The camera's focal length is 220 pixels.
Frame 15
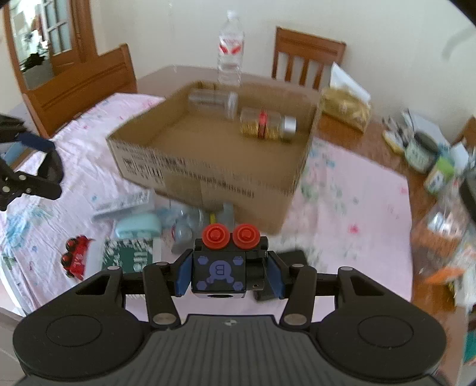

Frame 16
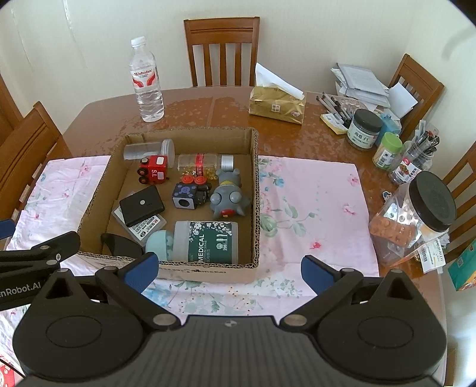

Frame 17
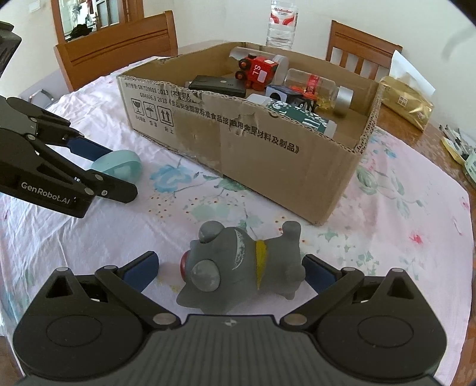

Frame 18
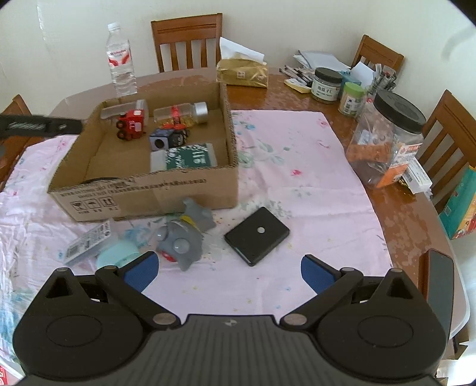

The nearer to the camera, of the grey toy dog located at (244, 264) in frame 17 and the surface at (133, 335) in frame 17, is the surface at (133, 335) in frame 17.
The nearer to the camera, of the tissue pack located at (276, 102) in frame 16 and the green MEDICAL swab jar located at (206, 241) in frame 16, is the green MEDICAL swab jar.
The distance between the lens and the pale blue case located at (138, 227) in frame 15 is 0.239m.
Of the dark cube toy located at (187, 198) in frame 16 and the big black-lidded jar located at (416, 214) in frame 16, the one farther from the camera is the dark cube toy.
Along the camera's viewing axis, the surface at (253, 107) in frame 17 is 0.128m out.
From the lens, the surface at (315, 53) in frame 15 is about 0.915m away.
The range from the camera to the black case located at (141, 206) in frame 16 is 0.324m.
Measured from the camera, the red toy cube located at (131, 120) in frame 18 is 0.332m away.
